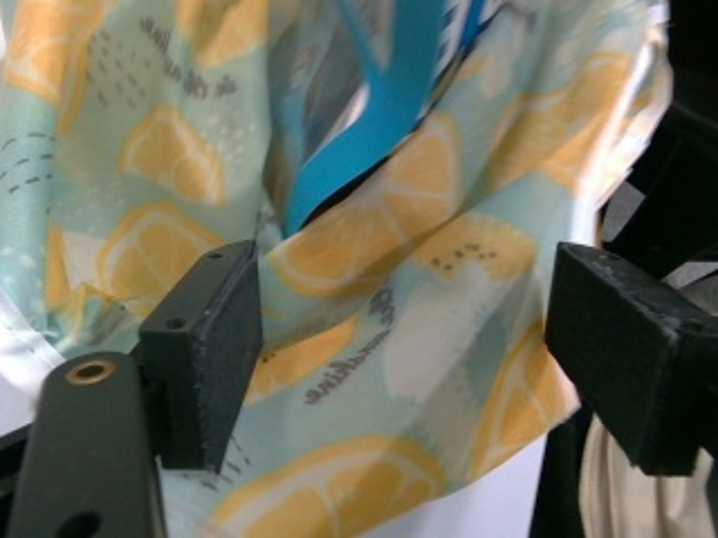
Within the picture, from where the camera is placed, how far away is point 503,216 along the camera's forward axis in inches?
4.47

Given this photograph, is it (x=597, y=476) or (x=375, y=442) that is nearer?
(x=375, y=442)

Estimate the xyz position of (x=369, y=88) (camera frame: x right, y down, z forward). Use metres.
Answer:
(0.002, -0.032, 0.088)

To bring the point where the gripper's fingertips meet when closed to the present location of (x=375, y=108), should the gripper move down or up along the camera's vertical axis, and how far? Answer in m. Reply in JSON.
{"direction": "up", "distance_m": 0.031}

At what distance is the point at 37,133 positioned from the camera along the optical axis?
9.4cm

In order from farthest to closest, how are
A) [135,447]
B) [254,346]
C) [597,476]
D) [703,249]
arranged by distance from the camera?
1. [703,249]
2. [597,476]
3. [254,346]
4. [135,447]

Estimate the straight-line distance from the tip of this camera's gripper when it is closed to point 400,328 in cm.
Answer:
1.2

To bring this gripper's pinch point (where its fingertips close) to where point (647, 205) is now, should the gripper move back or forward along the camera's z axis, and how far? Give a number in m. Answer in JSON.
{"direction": "forward", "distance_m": 0.350}

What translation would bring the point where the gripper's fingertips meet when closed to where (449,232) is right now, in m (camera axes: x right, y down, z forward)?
(0.013, -0.011, 0.006)

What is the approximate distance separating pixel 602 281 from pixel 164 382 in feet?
0.238

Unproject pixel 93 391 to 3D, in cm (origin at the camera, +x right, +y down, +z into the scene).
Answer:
(-3.5, 1.6, 6.3)

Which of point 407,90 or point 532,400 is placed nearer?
point 407,90

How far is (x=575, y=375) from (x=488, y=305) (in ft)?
0.076

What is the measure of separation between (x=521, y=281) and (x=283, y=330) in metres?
0.060

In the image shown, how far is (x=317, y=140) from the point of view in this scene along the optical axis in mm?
100

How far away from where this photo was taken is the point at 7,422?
0.158 meters

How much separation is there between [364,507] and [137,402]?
6.2 cm

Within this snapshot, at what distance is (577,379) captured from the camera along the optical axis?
3.60 inches

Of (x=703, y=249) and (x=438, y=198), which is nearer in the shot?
(x=438, y=198)

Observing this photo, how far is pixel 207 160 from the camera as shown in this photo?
0.455ft

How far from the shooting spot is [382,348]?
0.111 metres

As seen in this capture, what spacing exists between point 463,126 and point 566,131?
0.096 ft

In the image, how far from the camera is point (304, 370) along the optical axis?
0.373 ft

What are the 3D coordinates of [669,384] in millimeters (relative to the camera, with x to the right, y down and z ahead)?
(44, 17, 69)

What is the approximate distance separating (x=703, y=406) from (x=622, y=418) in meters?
0.012

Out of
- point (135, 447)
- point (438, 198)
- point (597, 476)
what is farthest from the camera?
point (597, 476)

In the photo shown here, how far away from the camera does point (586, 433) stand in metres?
0.295
